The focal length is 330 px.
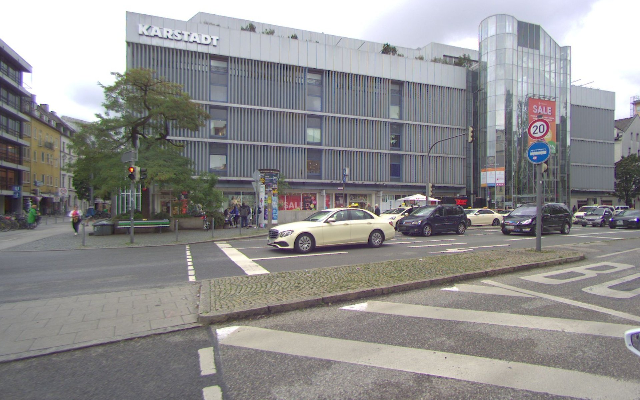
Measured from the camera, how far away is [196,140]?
36.3m

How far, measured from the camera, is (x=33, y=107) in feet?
200

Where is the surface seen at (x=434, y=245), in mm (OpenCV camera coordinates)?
(4116, 1524, 12042)

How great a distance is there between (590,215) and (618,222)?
3230mm

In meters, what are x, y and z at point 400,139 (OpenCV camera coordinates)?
(10.56, -8.22, 44.39)

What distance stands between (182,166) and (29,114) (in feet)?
172

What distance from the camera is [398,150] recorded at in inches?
1706

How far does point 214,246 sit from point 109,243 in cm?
456

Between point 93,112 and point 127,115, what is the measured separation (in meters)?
4.45

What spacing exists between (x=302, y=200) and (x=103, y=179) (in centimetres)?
2708

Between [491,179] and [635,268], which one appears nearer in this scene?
[635,268]

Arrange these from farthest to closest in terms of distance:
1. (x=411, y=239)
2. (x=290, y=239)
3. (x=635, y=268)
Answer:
1. (x=411, y=239)
2. (x=290, y=239)
3. (x=635, y=268)

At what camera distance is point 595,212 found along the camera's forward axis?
27.7 metres

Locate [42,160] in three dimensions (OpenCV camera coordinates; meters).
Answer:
(-47.28, -6.77, 55.39)

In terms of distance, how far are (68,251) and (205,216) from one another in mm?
10305

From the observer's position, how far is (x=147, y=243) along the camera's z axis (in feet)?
44.4

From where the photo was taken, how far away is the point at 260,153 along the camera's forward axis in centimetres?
3825

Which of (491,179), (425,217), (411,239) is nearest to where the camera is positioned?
(411,239)

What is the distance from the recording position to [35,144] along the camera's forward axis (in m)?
54.5

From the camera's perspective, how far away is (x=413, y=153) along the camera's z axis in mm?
44655

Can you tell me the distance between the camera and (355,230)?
38.1 ft

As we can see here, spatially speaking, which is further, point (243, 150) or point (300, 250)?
point (243, 150)

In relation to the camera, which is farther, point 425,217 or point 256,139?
point 256,139
